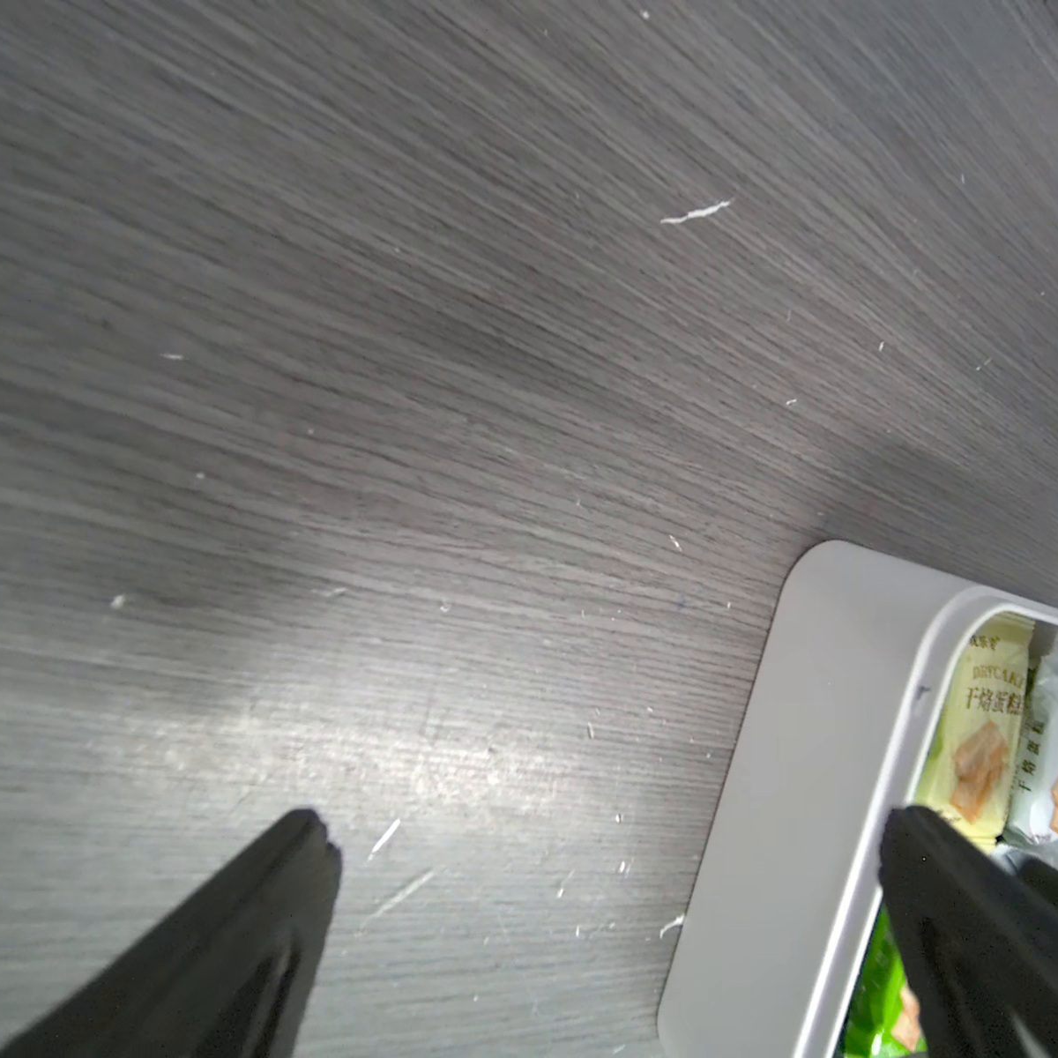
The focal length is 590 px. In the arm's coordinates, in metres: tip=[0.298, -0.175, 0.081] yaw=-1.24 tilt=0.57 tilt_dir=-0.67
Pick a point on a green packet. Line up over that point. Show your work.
Green packet: pixel (877, 997)
Going straight down, the gripper lands at: (465, 683)
Offset right in the image ≈ 0.136 m
Offset up in the image ≈ -0.129 m
Image right, in the arm's axes = (cos(yaw), sin(yaw)) = (cos(-1.24), sin(-1.24)) = (0.325, -0.946)
Image up, in the arm's axes = (-sin(yaw), cos(yaw)) = (0.946, 0.325)
Move = offset right × image right + offset up × image up = 0.136 × (0.325, -0.946) + (-0.129) × (0.946, 0.325) = (-0.078, -0.171) m
Goal = tip + move = (0.298, -0.175) + (-0.078, -0.171) = (0.220, -0.346) m
Length of the move = √((-0.078)² + (-0.171)²) = 0.188 m
Lined up already (within 0.02 m)? 0.188 ≥ 0.02, so no
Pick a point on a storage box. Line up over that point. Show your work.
Storage box: pixel (877, 619)
Going straight down, the gripper lands at: (465, 683)
Offset right in the image ≈ 0.109 m
Offset up in the image ≈ 0.010 m
Image right, in the arm's axes = (cos(yaw), sin(yaw)) = (cos(-1.24), sin(-1.24)) = (0.325, -0.946)
Image up, in the arm's axes = (-sin(yaw), cos(yaw)) = (0.946, 0.325)
Move = offset right × image right + offset up × image up = 0.109 × (0.325, -0.946) + 0.010 × (0.946, 0.325) = (0.045, -0.100) m
Goal = tip + move = (0.298, -0.175) + (0.045, -0.100) = (0.343, -0.275) m
Length of the move = √(0.045² + (-0.100)²) = 0.110 m
Lined up already (within 0.02 m)? 0.110 ≥ 0.02, so no
